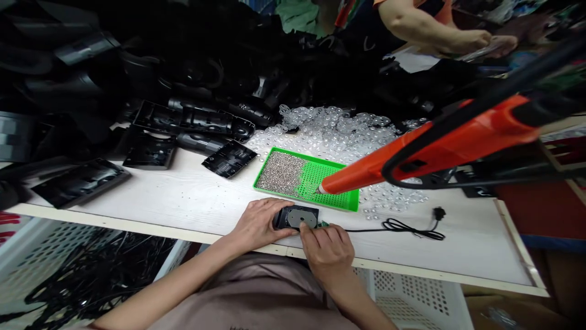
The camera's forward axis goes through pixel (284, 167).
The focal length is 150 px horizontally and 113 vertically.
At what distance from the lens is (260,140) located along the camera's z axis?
0.397 m

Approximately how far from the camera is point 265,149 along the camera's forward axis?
0.405 m

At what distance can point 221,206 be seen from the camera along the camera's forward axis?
32.3 centimetres

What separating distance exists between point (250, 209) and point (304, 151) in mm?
250

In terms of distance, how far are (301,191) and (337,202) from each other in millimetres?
97

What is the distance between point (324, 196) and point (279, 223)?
0.457 ft

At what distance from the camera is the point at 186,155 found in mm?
365

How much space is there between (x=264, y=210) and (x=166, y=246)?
55.2cm

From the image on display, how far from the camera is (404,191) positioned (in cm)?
40.6

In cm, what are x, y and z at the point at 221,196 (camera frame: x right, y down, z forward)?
(-14.4, 8.8, 33.2)

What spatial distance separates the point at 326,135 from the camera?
0.437 metres

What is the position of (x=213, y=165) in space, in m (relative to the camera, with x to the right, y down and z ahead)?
(-0.171, -0.005, 0.349)

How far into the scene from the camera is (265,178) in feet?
1.137

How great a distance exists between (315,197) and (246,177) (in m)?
0.182

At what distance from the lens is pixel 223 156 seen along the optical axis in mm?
355

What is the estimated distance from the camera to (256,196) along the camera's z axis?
348 millimetres

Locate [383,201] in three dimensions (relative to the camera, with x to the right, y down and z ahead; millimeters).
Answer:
(263, 120, 385)
